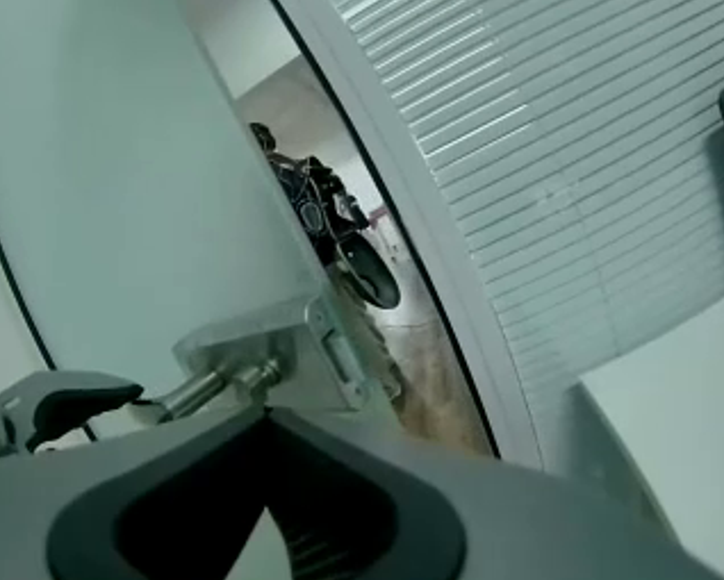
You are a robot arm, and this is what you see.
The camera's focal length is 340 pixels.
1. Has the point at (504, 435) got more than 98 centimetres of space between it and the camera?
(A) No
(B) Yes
A
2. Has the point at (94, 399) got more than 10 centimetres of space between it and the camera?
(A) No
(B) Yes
B
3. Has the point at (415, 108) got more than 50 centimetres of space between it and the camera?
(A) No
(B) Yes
A
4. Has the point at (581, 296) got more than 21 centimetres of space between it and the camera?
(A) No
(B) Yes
B
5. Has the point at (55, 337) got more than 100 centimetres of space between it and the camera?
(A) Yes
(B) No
B
